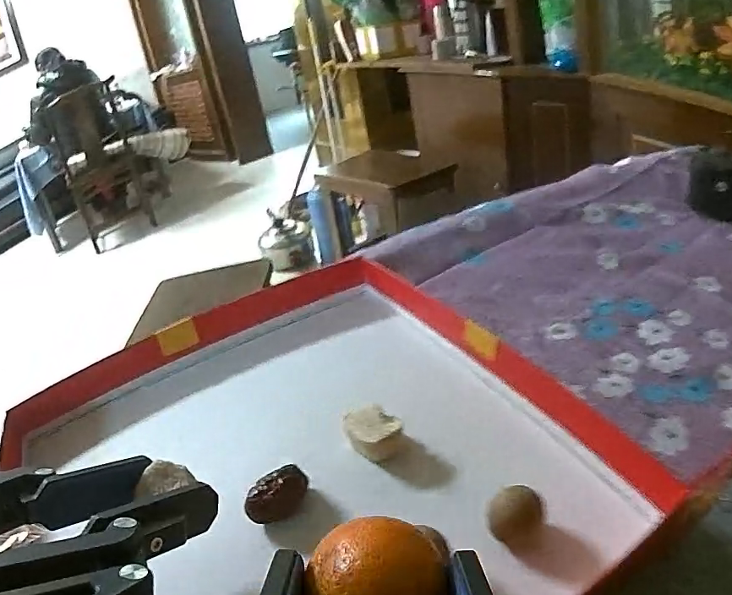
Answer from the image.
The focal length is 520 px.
From the lens, pixel (x=294, y=204) is about two hundred thirty-five centimetres away.
Pixel (x=163, y=100) sits four hundred twenty-two centimetres from the camera.
The z-distance from the camera to pixel (x=408, y=14) is one hundred eighty-seven centimetres.
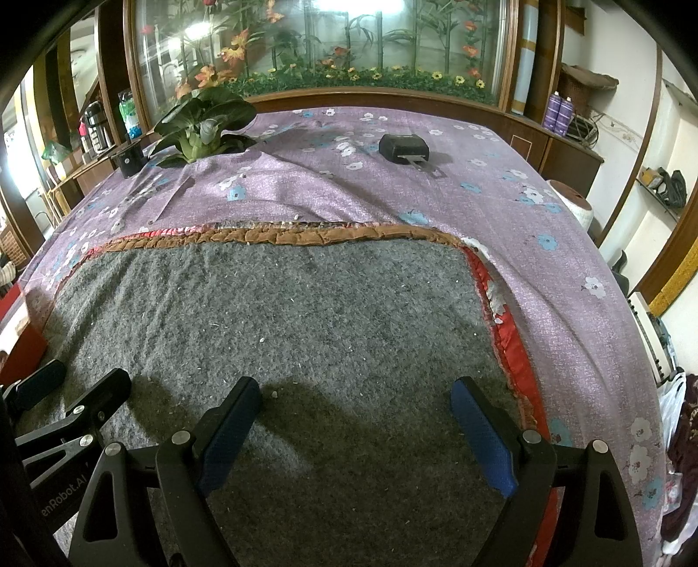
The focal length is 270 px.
From the lens, pixel (x=206, y=333) is about thirteen centimetres away.
Pixel (x=227, y=398) sits nine centimetres from the camera.
The z-distance from the camera to pixel (x=285, y=438) is ten centimetres.
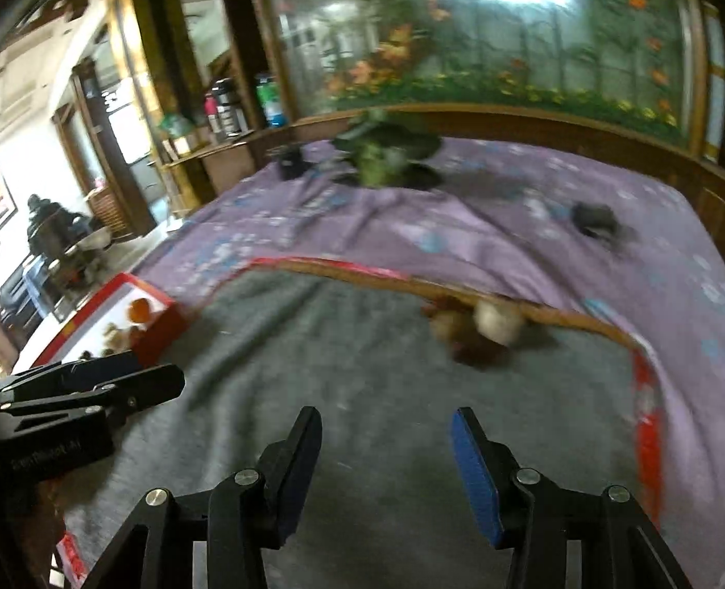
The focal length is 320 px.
From the lens, pixel (x=319, y=218) is about forty-one centimetres away.
Pixel (x=392, y=582) sits eleven centimetres from the camera.
The z-distance from the camera to pixel (x=129, y=314) is thirty centimetres.
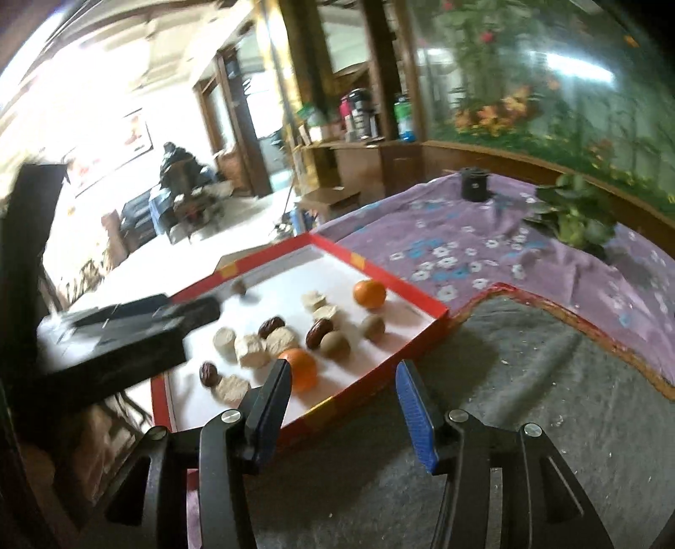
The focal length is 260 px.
From the lens, pixel (x=262, y=118) is about three hundred forty-seven centimetres away.
Pixel (x=446, y=344) sits twenty-two centimetres from the camera.
The z-distance from the camera to pixel (x=228, y=164) is three hundred sixty centimetres.
